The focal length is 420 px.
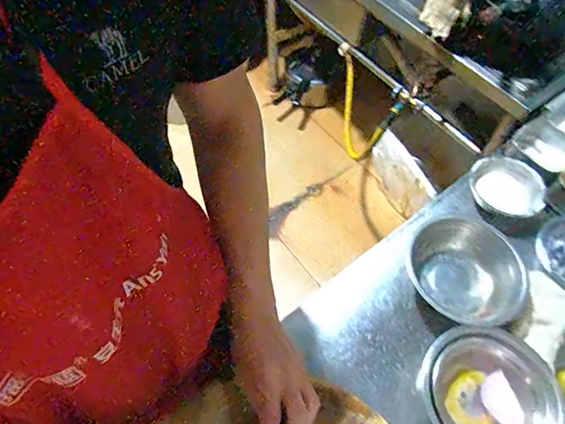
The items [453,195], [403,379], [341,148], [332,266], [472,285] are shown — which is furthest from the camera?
[341,148]

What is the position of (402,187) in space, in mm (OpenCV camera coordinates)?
(494, -101, 1750)

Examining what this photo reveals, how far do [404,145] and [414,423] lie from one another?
129.2 cm

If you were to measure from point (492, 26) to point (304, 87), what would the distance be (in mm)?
991

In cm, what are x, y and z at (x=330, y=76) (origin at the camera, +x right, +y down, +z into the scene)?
(23.4, -65.5, 205.6)

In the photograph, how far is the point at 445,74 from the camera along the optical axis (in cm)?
114.2

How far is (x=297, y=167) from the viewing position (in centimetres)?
207.3

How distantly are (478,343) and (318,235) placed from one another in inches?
48.68

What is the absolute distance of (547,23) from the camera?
3.979ft

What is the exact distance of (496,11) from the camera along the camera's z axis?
130.0cm

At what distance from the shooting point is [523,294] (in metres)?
0.67

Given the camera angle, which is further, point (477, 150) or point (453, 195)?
point (477, 150)

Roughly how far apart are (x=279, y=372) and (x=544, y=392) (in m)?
0.38

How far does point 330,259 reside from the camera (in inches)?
70.57

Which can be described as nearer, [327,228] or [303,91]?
[327,228]

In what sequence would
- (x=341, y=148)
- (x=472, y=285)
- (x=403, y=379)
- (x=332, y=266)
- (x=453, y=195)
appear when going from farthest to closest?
(x=341, y=148) > (x=332, y=266) > (x=453, y=195) > (x=472, y=285) > (x=403, y=379)

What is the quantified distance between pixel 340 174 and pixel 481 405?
1.53m

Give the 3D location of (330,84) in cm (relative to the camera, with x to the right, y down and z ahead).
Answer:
(23.2, -62.1, 206.5)

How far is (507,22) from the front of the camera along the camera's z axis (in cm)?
127.1

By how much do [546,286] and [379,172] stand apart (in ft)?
3.95

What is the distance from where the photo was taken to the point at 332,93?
81.57 inches

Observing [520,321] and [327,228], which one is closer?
[520,321]

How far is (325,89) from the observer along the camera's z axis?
2.09 meters
